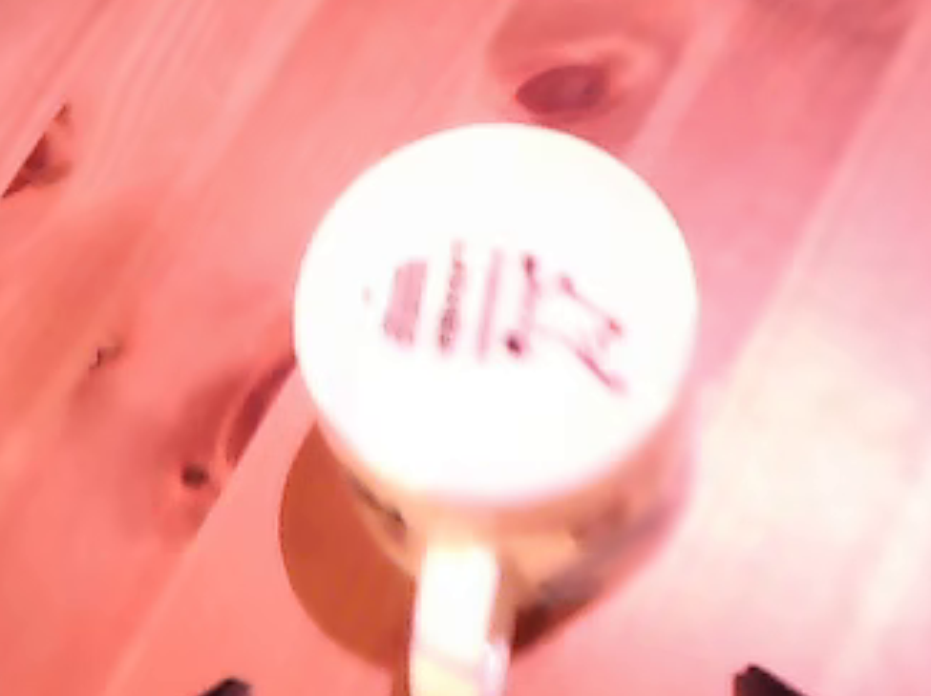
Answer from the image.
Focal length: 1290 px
the cup at (x=494, y=302) grip opening: 64 mm
depth to the cup at (x=494, y=302): 230 mm
